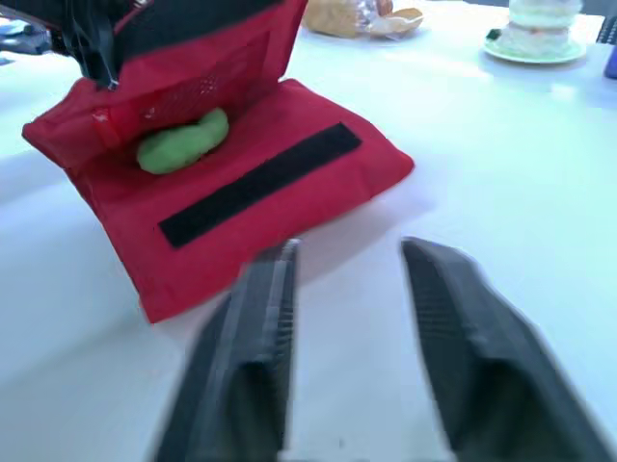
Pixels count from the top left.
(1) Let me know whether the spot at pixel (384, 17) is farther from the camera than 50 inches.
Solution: no
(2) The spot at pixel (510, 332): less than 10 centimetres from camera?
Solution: yes
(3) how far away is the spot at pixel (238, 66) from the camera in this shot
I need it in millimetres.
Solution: 225
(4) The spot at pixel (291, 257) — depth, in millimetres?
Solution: 80
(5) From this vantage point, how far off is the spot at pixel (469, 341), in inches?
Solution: 2.4
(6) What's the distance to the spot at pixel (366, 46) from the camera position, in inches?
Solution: 20.8
